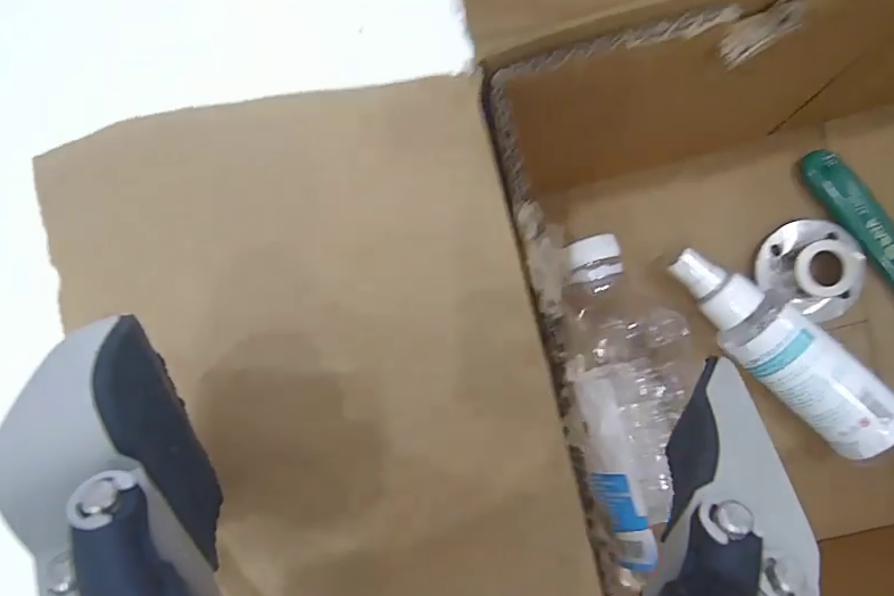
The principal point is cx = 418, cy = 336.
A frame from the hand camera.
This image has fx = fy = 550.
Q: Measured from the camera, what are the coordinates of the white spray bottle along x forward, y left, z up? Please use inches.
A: (10.1, -6.8, -0.3)
